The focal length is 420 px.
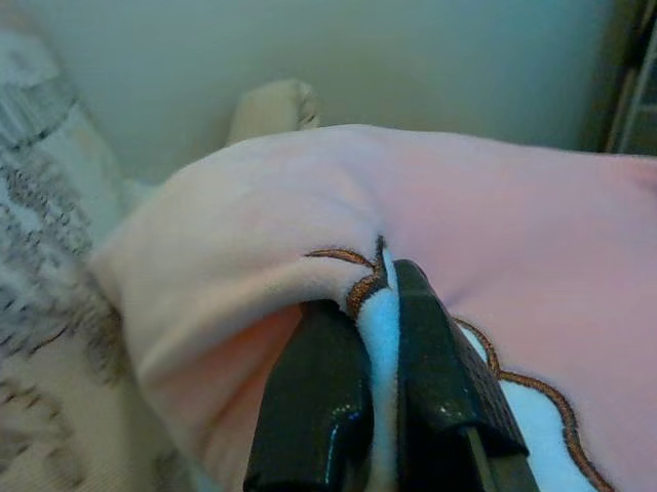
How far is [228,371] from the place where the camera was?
0.10 m

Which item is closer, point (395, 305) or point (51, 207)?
point (395, 305)

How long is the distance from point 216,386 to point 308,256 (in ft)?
0.15

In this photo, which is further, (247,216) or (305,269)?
(247,216)

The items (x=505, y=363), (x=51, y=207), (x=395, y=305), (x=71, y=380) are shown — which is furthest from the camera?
(x=51, y=207)

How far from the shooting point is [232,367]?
0.09 meters

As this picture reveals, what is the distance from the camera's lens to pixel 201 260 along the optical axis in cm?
9.7

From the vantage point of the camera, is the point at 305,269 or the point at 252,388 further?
the point at 252,388

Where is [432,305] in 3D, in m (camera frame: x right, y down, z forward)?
(0.016, 0.010, 0.068)

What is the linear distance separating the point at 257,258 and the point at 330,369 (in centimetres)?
3.0

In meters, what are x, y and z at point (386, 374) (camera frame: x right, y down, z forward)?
(0.008, 0.019, 0.062)

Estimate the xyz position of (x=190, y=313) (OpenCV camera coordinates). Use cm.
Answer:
(-3.2, 1.5, 9.3)

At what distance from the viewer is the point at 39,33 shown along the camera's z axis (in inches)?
34.87

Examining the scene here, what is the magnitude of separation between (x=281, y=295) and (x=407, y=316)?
0.02m

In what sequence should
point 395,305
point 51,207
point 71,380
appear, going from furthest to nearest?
point 51,207, point 71,380, point 395,305

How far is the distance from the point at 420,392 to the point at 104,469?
183 millimetres

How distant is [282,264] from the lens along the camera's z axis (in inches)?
3.03

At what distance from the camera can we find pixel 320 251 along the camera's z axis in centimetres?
7.5

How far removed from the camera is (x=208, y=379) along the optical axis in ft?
0.32

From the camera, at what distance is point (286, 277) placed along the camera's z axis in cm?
7.4

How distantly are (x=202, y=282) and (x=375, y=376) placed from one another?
49 mm

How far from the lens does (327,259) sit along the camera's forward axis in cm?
7.2
